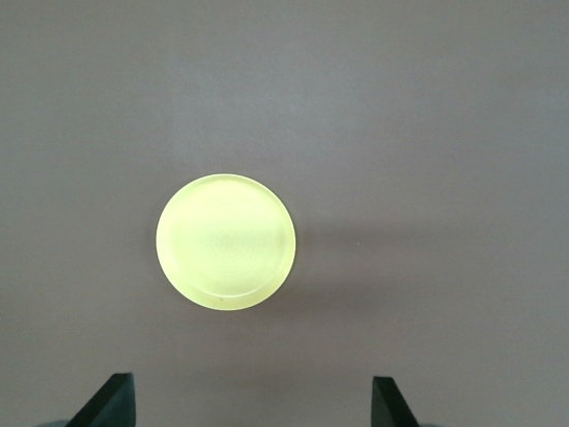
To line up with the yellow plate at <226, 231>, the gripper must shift left.
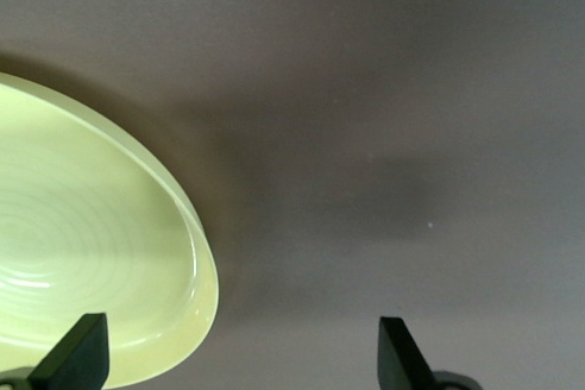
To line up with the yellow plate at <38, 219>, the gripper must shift left.
